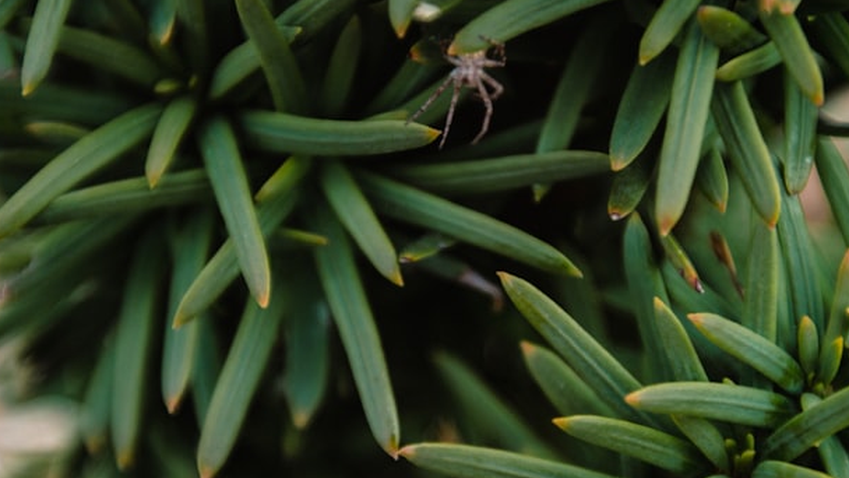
Q1. Looking at this photo, what's the depth of the small spider at (x=467, y=78)? [cm] A rough figure will do.
A1. around 20 centimetres

